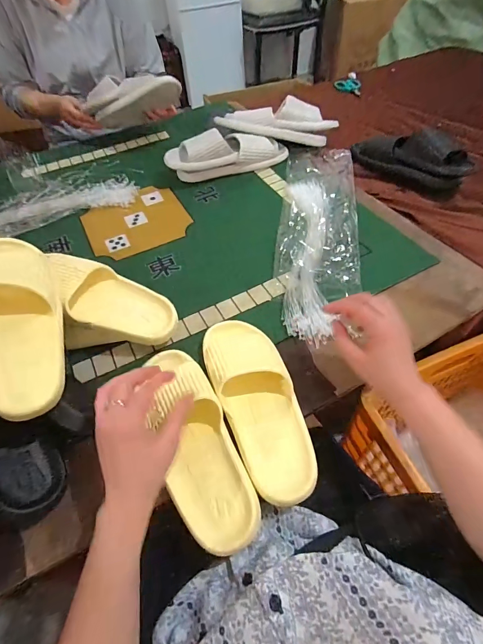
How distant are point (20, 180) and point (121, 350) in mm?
537

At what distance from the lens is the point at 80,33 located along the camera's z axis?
1.008m

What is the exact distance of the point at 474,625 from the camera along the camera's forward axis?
9.70 inches

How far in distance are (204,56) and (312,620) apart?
9.602 ft

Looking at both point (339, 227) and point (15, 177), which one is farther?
point (15, 177)

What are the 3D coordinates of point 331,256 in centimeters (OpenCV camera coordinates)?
(16.4, -11.9, 62.7)

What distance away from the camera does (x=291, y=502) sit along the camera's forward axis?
39.2 centimetres

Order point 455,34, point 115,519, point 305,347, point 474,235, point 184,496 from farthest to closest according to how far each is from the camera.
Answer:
1. point 455,34
2. point 474,235
3. point 305,347
4. point 184,496
5. point 115,519

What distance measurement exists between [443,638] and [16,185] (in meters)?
0.991

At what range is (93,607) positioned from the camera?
0.299 meters

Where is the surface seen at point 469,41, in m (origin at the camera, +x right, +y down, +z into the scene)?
(1.070, -1.316, 1.607)

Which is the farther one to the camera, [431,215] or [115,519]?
[431,215]

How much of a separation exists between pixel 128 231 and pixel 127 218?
0.042 metres

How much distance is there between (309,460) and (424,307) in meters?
0.316

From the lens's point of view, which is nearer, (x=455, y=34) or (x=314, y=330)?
(x=314, y=330)

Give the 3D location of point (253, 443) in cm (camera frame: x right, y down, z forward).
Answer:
(1.5, 15.3, 43.1)

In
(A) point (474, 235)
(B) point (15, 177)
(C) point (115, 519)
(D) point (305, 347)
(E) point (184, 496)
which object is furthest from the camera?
(B) point (15, 177)

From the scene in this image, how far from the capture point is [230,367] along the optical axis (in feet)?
1.442

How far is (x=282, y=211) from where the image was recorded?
74.4 centimetres

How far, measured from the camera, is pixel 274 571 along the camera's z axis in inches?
13.43

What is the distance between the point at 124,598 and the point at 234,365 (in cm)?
25.6

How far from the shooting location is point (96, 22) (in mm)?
1011

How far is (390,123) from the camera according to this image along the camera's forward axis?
3.217ft
